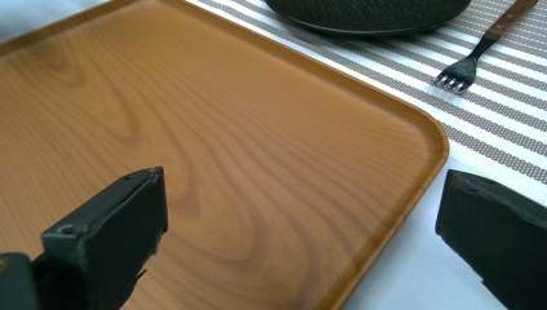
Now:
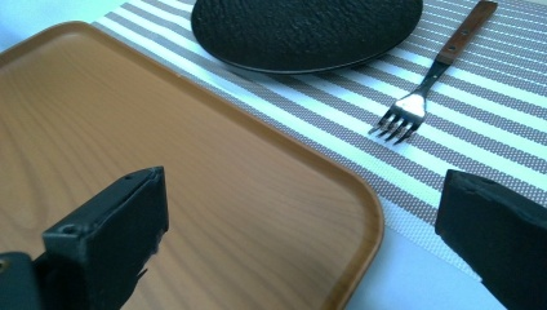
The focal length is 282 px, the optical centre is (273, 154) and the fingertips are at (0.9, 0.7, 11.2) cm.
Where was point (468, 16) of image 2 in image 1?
[513, 5]
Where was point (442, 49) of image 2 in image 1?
[490, 27]
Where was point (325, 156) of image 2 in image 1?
[392, 95]
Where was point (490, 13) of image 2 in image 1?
[532, 5]
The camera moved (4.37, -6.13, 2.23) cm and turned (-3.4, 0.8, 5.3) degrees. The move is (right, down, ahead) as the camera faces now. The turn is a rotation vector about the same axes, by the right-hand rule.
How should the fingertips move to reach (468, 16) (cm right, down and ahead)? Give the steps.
In image 1: (513, 5)
Lens distortion: small
Without the rotation = (513, 5) rotated by (3.4, -0.8, -5.3) degrees = (499, -37)
Shift in y = -37 − 16 = -53 px
Pixels from centre = -37 − 154 = -191 px
Depth = (focal length × move down − pixels from centre × move ahead) / shift = (282 × (-6.13) − (-191) × 2.23) / (-53) = (-1728.66 − (-425.93)) / (-53) = -1302.73 / (-53) = 24.6 cm
Right of the camera ≈ 17.4 cm
Down from the camera ≈ -12.2 cm
From the fingertips = (right, down, depth) − fingertips = (17.4, -12.2, 24.6) − (0.9, 0.7, 11.2) = (16.5, -12.9, 13.4) cm
Between the fingers? no
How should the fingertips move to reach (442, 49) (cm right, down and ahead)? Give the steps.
In image 1: (490, 27)
Lens distortion: small
Without the rotation = (490, 27) rotated by (3.4, -0.8, -5.3) degrees = (477, -12)
Shift in y = -12 − 49 = -61 px
Pixels from centre = -12 − 154 = -166 px
Depth = (focal length × move down − pixels from centre × move ahead) / shift = (282 × (-6.13) − (-166) × 2.23) / (-61) = (-1728.66 − (-370.18)) / (-61) = -1358.48 / (-61) = 22.3 cm
Right of the camera ≈ 13.6 cm
Down from the camera ≈ -8.4 cm
From the fingertips = (right, down, depth) − fingertips = (13.6, -8.4, 22.3) − (0.9, 0.7, 11.2) = (12.7, -9.1, 11.1) cm
Between the fingers? no
